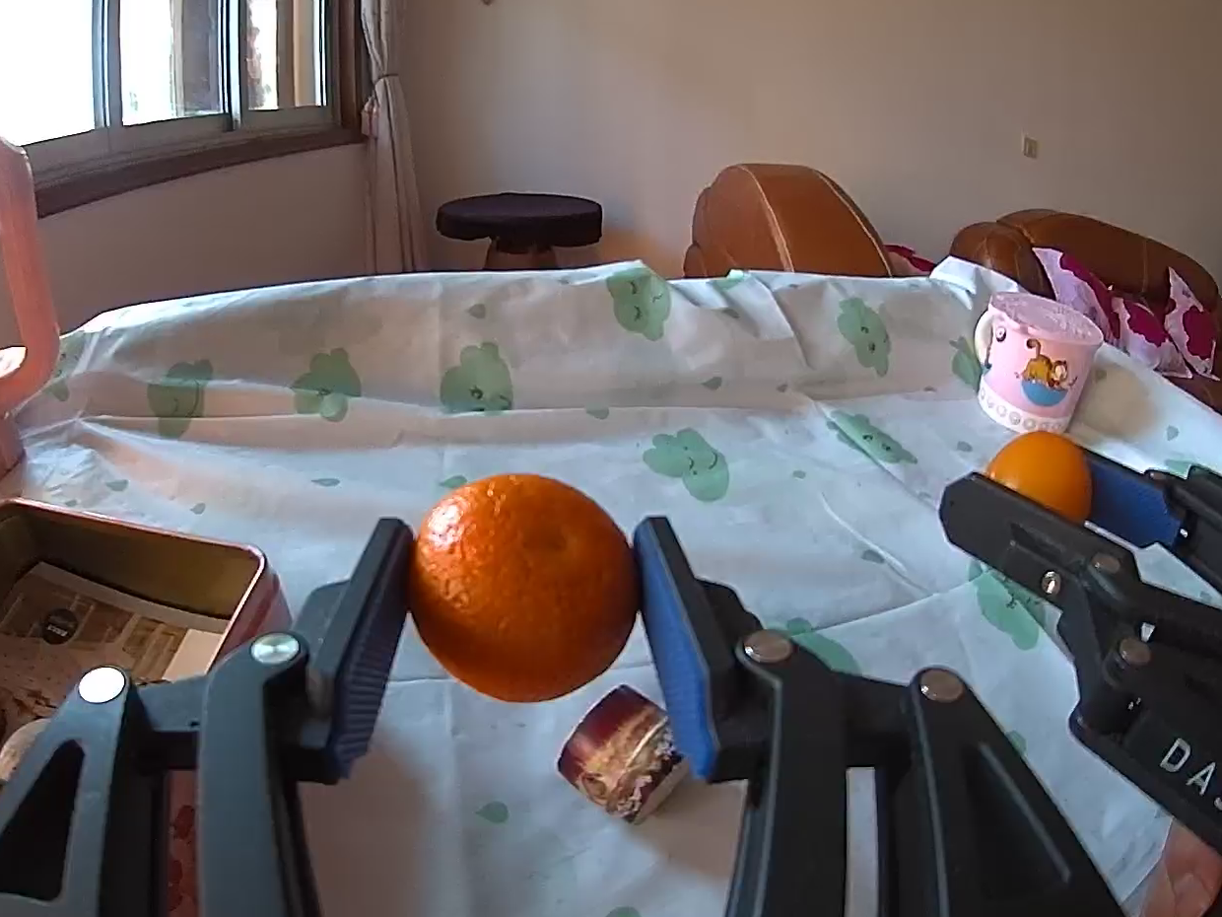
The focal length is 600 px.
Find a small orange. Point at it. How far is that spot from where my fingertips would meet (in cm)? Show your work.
Where the fingertips would meet: at (520, 538), depth ≈ 13.1 cm
Small orange: at (525, 576), depth ≈ 9.9 cm
Forward = object depth - fingertip depth = 9.9 - 13.1 = -3.2 cm
Right of the fingertips ≈ 0.1 cm
Down from the fingertips ≈ -0.1 cm
Total distance = √(forward² + right² + down²) = √((-3.2)² + 0.1² + (-0.1)²) = 3.2 cm
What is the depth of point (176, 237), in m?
1.323
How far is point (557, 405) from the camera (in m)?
0.363
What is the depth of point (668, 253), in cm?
245.1
